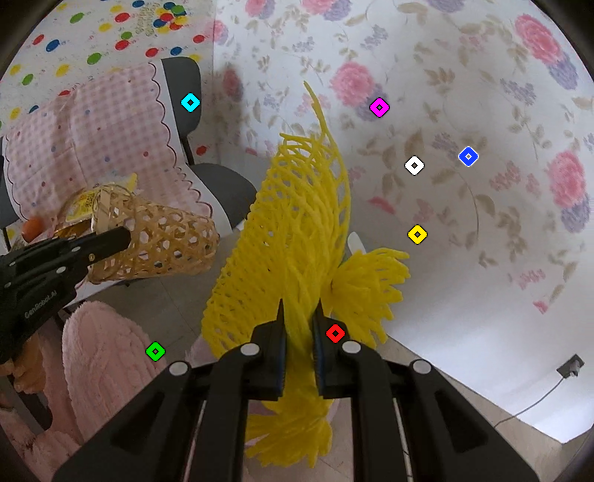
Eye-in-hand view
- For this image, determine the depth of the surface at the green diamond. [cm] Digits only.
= 27.3
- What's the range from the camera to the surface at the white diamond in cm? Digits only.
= 39.9
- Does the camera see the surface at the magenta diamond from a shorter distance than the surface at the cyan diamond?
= Yes
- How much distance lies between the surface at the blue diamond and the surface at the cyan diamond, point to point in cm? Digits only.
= 67.5
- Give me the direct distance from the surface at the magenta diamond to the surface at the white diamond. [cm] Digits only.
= 14.3
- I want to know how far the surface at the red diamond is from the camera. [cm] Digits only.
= 8.0
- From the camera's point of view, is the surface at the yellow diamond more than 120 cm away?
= No
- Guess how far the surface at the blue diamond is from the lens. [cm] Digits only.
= 30.7
